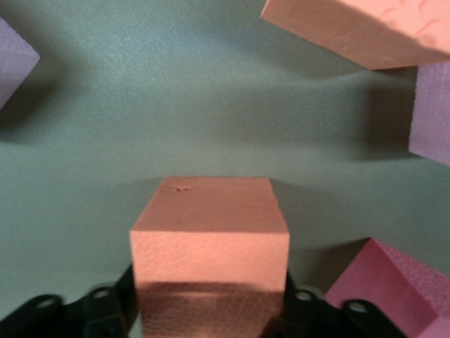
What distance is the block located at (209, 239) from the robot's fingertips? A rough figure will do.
75mm
